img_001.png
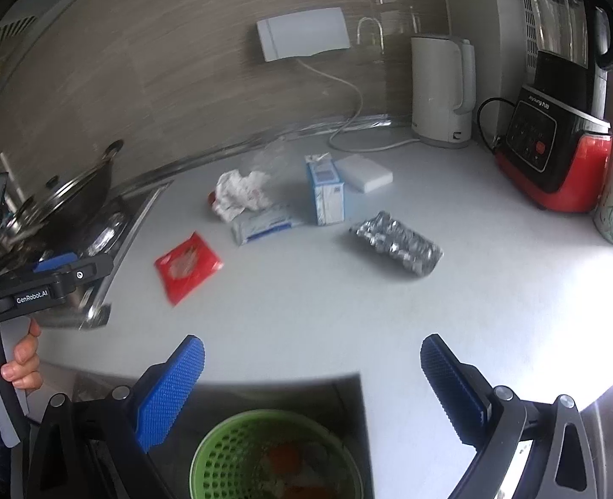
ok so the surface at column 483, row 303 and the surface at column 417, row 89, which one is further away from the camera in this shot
The surface at column 417, row 89.

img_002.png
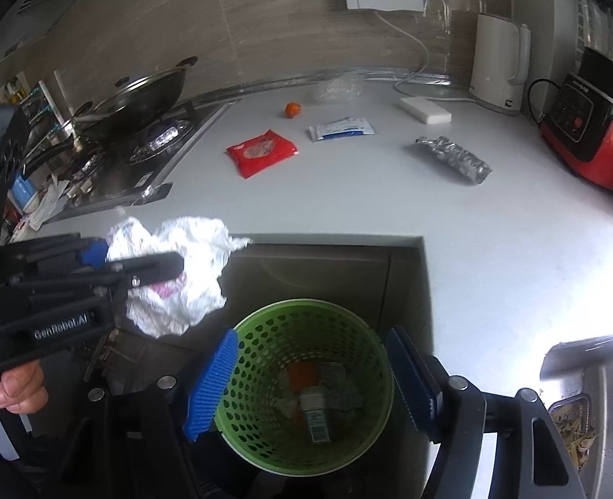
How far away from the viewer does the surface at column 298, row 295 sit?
Roughly 42.3 centimetres.

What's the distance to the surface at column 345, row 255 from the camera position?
Roughly 31.5 centimetres.

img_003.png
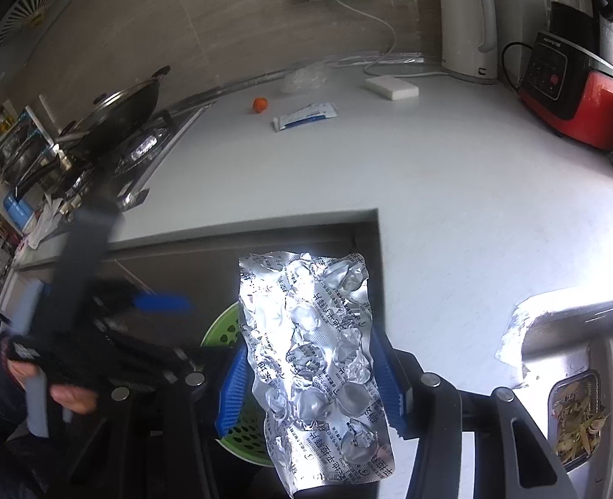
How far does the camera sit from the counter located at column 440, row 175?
Roughly 25.9 centimetres.

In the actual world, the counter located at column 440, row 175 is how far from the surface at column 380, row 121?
Roughly 15.1 centimetres.

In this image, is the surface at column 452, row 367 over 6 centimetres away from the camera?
Yes.

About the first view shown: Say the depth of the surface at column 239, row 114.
Roughly 59.7 centimetres.

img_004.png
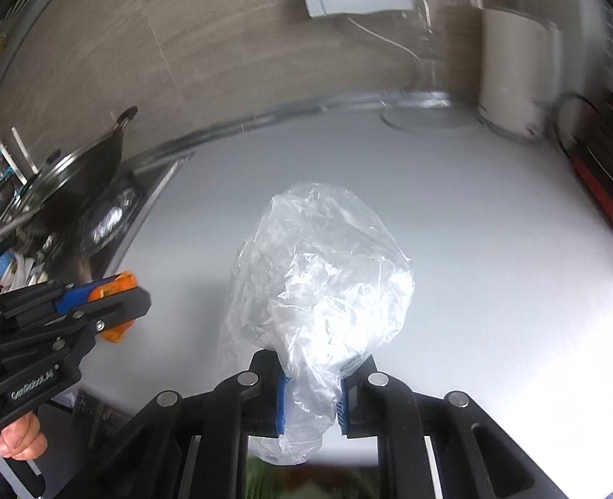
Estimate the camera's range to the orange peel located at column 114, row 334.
Roughly 11.8 centimetres.

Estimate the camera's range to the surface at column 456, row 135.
Roughly 37.2 centimetres.

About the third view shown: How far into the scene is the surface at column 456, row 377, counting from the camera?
Roughly 14.2 centimetres.

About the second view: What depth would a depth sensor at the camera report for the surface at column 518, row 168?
Roughly 30.4 centimetres.

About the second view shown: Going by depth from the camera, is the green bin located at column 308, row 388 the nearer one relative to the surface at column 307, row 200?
No.

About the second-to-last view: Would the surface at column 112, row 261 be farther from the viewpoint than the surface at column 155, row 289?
No.

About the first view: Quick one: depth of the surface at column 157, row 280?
Roughly 36.7 centimetres.

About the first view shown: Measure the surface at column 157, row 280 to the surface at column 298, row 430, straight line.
Roughly 34.9 centimetres.

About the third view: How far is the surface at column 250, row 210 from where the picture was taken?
Roughly 29.4 centimetres.

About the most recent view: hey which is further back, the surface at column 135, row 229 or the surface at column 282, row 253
The surface at column 135, row 229.

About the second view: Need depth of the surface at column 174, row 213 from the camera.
Roughly 35.4 centimetres.

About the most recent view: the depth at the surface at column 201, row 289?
Roughly 27.4 centimetres.

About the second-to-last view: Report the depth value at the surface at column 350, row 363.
Roughly 10.4 centimetres.

